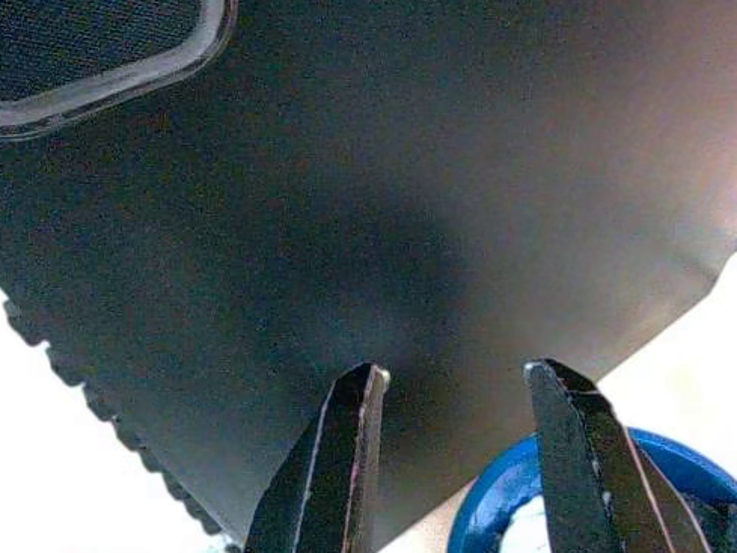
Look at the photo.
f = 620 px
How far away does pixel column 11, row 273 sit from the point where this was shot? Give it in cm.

24.4cm

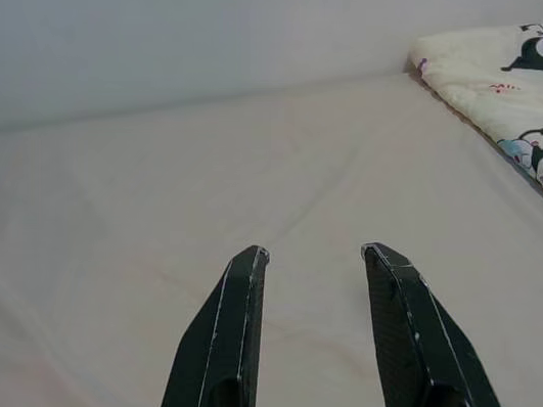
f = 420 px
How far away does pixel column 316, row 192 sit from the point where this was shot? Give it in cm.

67.4cm

